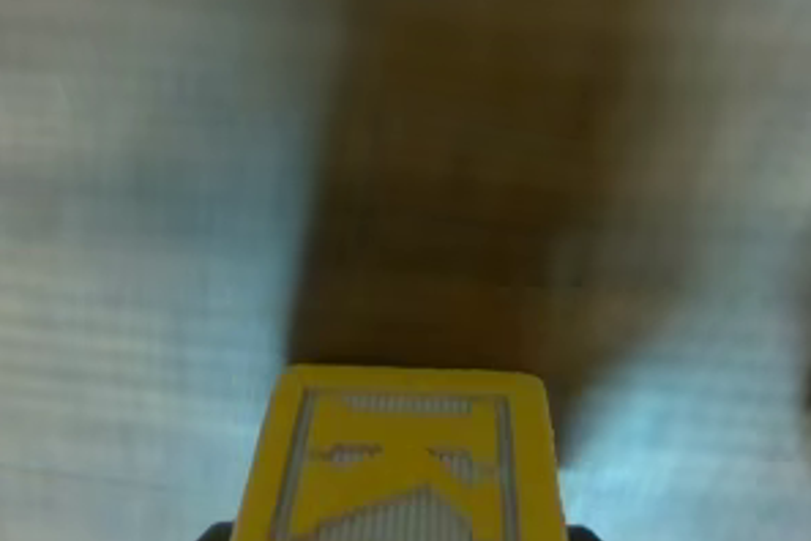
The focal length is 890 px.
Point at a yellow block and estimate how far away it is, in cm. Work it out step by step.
Location: (402, 476)
Endpoints: (252, 469), (555, 482)
Apparent span = √((555 - 252)² + (482 - 469)²) = 303 px
Actual span ≈ 2.9 cm
Distance from the camera = focal length × actual span / apparent span = 890 × 2.9 / 303 = 8.5 cm
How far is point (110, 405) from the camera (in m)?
0.11
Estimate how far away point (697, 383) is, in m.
0.10
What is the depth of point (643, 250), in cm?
8.9
